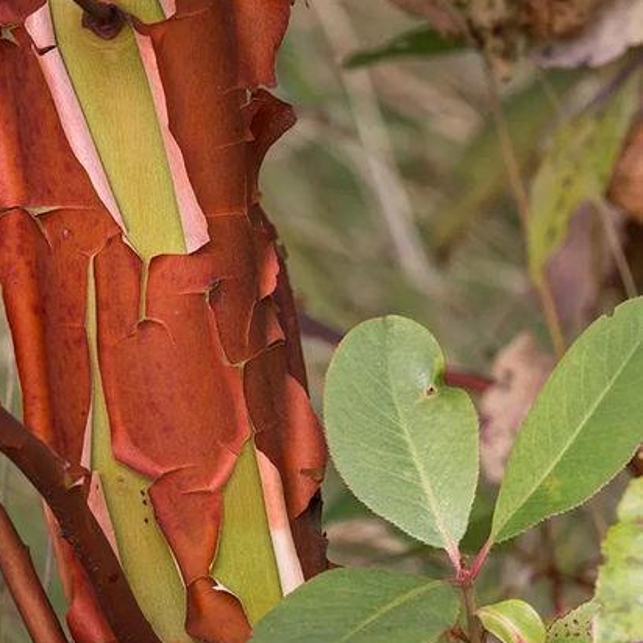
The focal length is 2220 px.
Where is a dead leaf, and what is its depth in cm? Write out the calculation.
Pixel: (509, 400)
Edges: (487, 479), (531, 334)
Span in pixels = √((531 - 487)² + (479 - 334)²) = 152 px
Real span ≈ 6.4 cm
Depth = focal length · real span / span in pixels = 2220 · 6.4 / 152 = 93.5 cm
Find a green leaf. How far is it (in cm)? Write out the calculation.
Pixel: (403, 431)
Edges: (365, 325), (456, 562)
Span in pixels = √((456 - 365)² + (562 - 325)²) = 254 px
Real span ≈ 7.1 cm
Depth = focal length · real span / span in pixels = 2220 · 7.1 / 254 = 62.1 cm
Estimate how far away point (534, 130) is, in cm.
117.6
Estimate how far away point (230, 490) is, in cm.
63.2
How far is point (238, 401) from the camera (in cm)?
63.1
